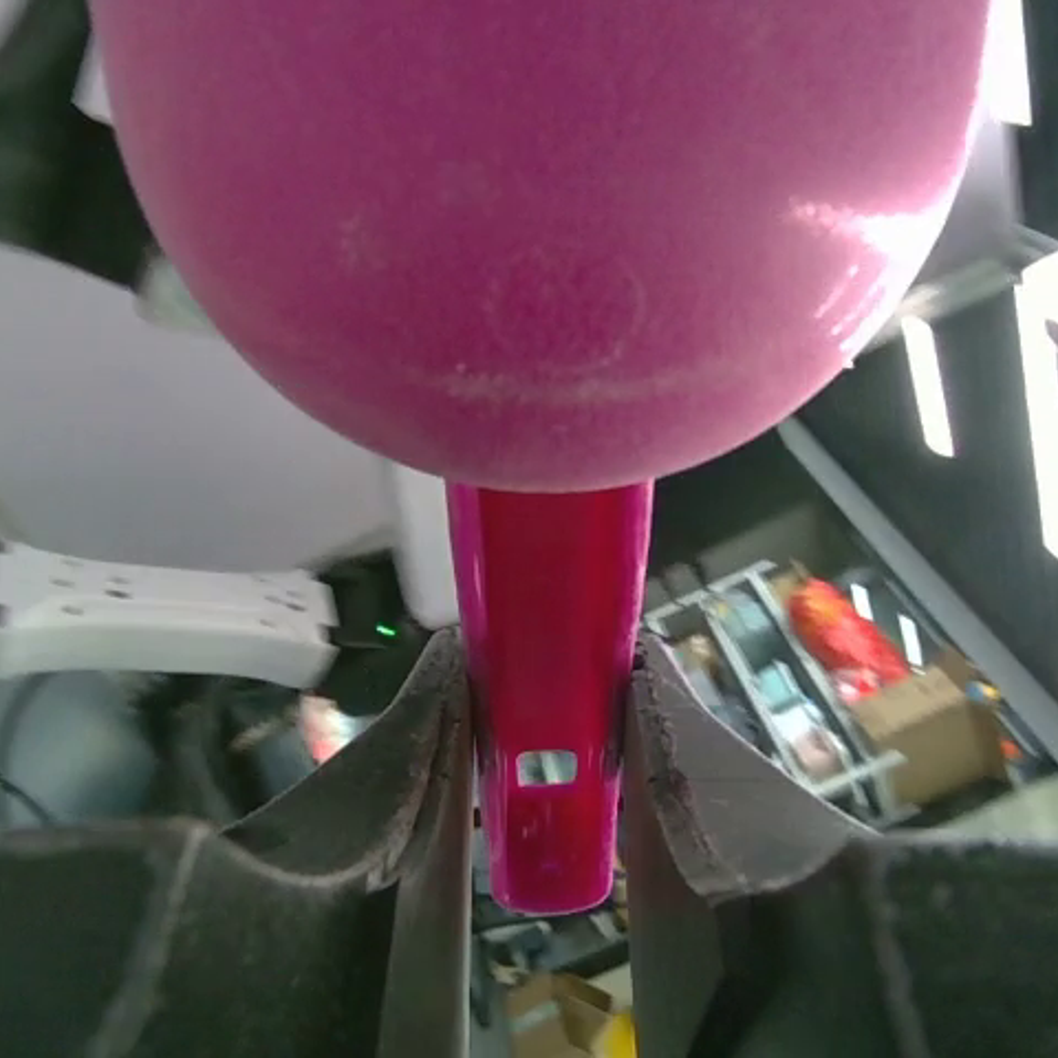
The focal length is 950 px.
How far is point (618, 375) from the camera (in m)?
0.074
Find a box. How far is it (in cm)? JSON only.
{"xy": [920, 717], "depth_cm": 432.2}
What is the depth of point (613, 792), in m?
0.083
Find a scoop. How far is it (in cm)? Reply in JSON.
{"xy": [549, 225], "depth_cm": 6.8}
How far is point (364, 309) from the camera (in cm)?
7.1
